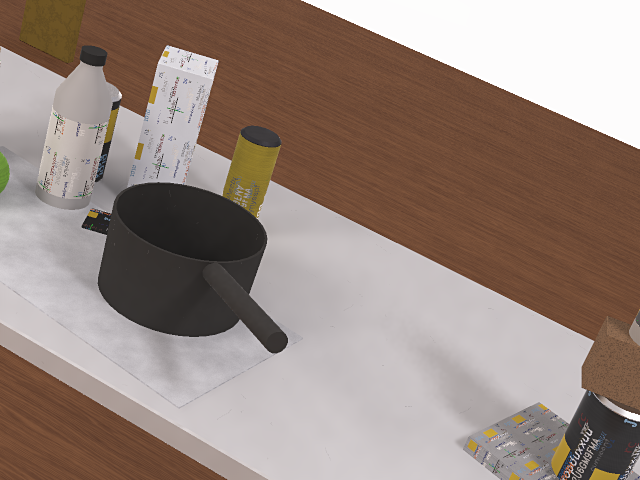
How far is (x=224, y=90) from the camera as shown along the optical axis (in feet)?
14.518

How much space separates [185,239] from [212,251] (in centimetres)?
3.5

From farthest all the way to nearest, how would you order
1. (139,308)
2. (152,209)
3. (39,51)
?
(39,51), (152,209), (139,308)

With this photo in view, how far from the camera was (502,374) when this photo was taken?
4.293 ft

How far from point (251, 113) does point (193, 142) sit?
9.707 feet

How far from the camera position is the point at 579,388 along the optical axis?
1.334m

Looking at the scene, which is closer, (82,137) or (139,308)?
(139,308)

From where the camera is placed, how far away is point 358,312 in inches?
52.55

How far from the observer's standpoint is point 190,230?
129.5 centimetres

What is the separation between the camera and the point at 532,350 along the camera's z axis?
1.382m

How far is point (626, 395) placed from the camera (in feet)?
3.488

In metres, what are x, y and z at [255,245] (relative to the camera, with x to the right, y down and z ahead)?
(-0.072, 0.006, 1.245)

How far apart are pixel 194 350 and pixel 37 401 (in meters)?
1.373

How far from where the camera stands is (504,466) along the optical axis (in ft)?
3.666

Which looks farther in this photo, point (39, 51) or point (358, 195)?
point (39, 51)

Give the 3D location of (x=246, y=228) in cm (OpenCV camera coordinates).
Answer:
(-8.4, -1.3, 126.2)

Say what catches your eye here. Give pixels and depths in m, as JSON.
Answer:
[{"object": "can", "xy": [252, 168], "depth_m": 1.367}, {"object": "box", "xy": [173, 117], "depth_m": 1.347}]

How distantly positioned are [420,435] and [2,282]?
18.27 inches
